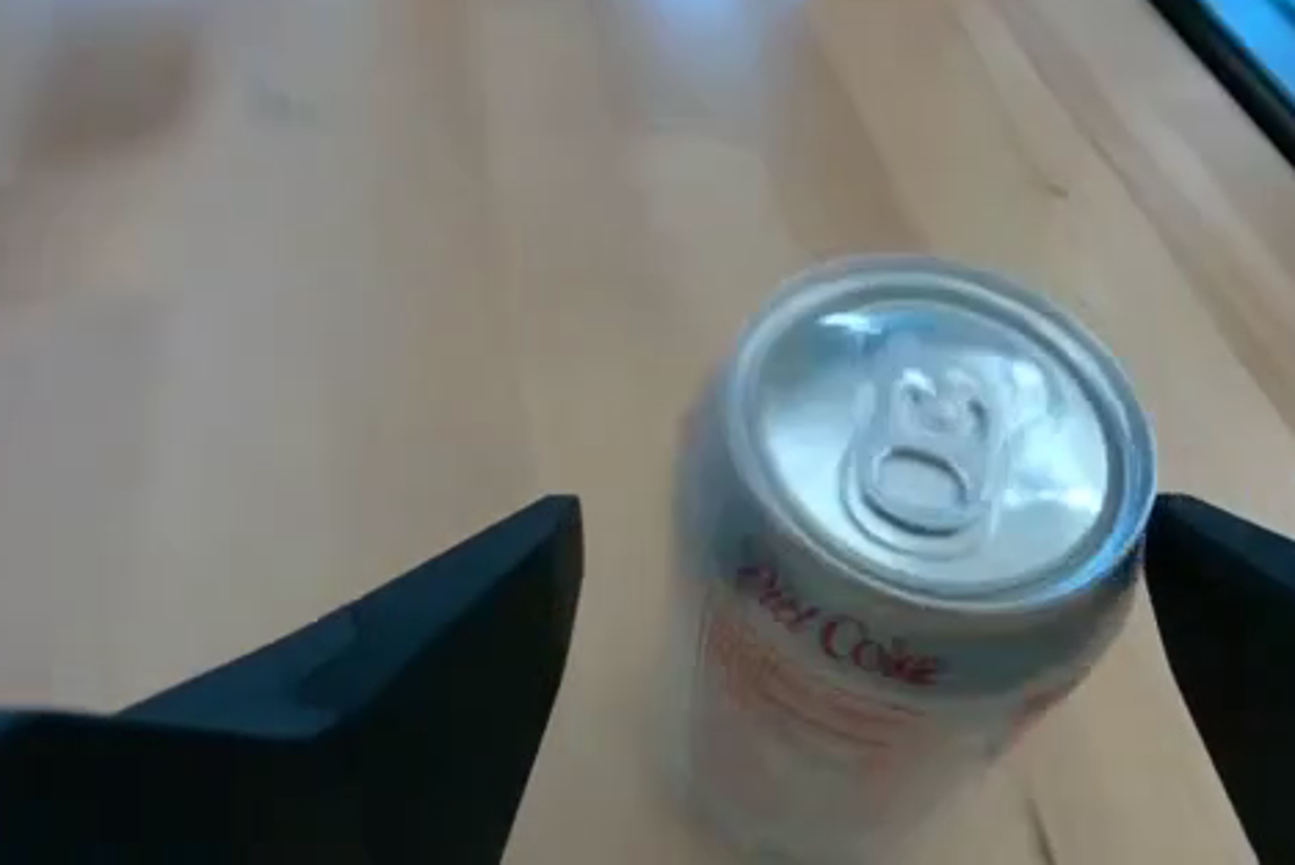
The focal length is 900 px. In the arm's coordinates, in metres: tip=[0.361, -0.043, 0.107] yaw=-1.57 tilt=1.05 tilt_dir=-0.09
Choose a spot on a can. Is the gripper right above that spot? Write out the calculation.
Can: at (915, 460)
Where the gripper would land: (850, 534)
Offset right in the picture ≈ 0.004 m
Offset up in the picture ≈ 0.003 m
Picture right, in the arm's axes = (cos(yaw), sin(yaw)) = (cos(-1.57), sin(-1.57)) = (0.001, -1.000)
Picture up, in the arm's axes = (-sin(yaw), cos(yaw)) = (1.000, 0.001)
Move = offset right × picture right + offset up × picture up = 0.004 × (0.001, -1.000) + 0.003 × (1.000, 0.001) = (0.003, -0.004) m
Target = tip + move = (0.361, -0.043) + (0.003, -0.004) = (0.364, -0.047) m
Distance to move = √(0.003² + (-0.004)²) = 0.005 m
Lined up (within 0.02 m)? 0.005 < 0.02, so yes
